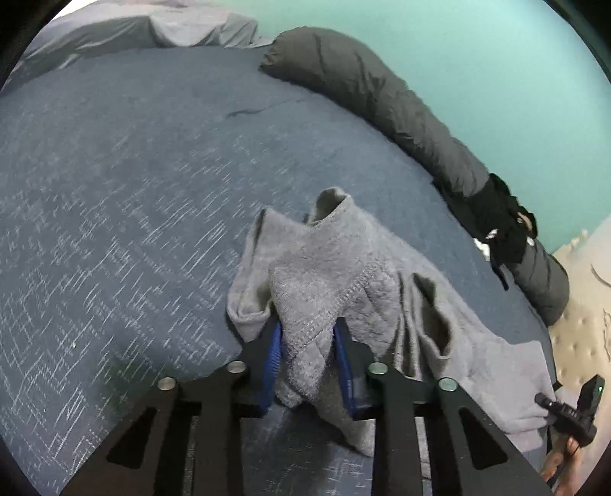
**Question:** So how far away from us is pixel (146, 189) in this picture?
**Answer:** 14.2 centimetres.

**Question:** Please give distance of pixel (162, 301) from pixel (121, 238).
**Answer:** 5.1 centimetres.

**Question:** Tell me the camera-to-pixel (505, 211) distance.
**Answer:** 63.3 centimetres.

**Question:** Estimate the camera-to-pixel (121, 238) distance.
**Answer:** 11.5 centimetres.

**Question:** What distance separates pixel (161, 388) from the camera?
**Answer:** 6.0 centimetres.

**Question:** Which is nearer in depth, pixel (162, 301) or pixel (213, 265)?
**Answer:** Pixel (162, 301).

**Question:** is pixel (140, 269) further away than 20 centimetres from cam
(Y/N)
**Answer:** N.

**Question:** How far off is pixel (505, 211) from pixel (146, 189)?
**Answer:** 100.5 centimetres.

